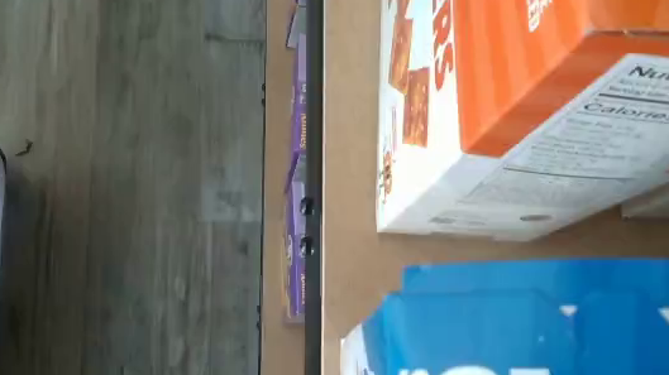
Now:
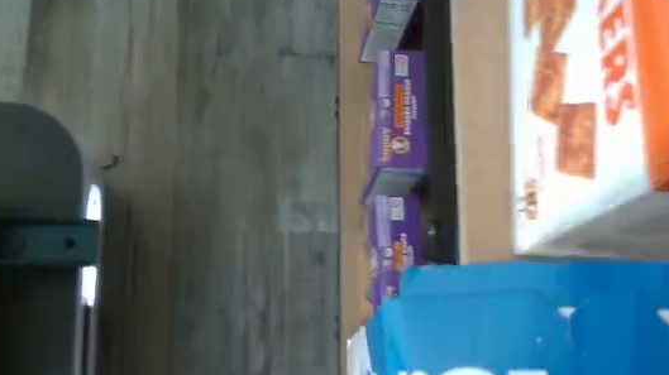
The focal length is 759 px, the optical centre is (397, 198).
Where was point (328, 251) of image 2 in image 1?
[252, 240]
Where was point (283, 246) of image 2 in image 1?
[206, 235]
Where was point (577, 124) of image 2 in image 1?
[417, 91]
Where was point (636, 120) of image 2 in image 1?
[453, 82]
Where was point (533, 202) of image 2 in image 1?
[388, 176]
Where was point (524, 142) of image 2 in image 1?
[385, 114]
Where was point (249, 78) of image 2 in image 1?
[173, 63]
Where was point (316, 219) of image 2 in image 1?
[241, 207]
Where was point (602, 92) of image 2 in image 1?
[433, 56]
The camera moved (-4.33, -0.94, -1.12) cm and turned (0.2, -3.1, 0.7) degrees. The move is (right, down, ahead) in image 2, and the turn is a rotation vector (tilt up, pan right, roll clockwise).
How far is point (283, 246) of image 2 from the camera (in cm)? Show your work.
Same point in image 1: (206, 235)
Lens distortion: small
Without the rotation = (206, 235) rotated by (-0.2, 3.1, -0.7) degrees = (250, 239)
Shift in x = 250 - 283 = -33 px
Pixels from centre = 250 - 397 = -147 px
Depth = (focal length * move right - pixels from centre * move ahead) / shift = (759 * (-4.33) - (-147) * (-1.12)) / (-33) = (-3286.47 - 164.64) / (-33) = -3451.11 / (-33) = 104.6 cm
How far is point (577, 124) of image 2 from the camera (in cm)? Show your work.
Same point in image 1: (417, 91)
Lens distortion: small
Without the rotation = (417, 91) rotated by (-0.2, 3.1, -0.7) degrees = (457, 93)
Shift in x = 457 - 577 = -120 px
Pixels from centre = 457 - 397 = 60 px
Depth = (focal length * move right - pixels from centre * move ahead) / shift = (759 * (-4.33) - 60 * (-1.12)) / (-120) = (-3286.47 - (-67.2)) / (-120) = -3219.27 / (-120) = 26.8 cm
